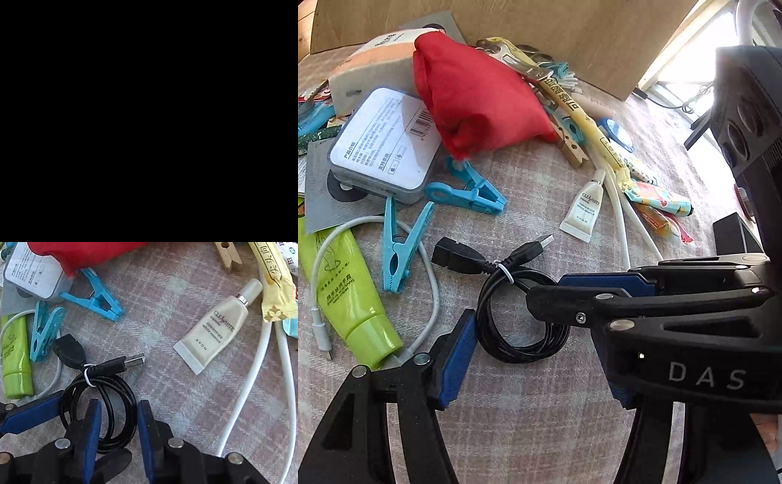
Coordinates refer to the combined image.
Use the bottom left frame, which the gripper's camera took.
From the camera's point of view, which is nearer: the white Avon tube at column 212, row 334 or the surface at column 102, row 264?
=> The white Avon tube at column 212, row 334.
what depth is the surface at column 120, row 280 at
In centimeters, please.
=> 14.2 centimeters.
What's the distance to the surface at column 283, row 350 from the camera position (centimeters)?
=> 9.8 centimeters.
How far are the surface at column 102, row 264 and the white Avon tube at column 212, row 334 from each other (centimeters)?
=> 10.3 centimeters.
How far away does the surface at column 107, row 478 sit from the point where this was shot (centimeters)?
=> 9.4 centimeters.
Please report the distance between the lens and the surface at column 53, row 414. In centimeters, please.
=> 13.5 centimeters.
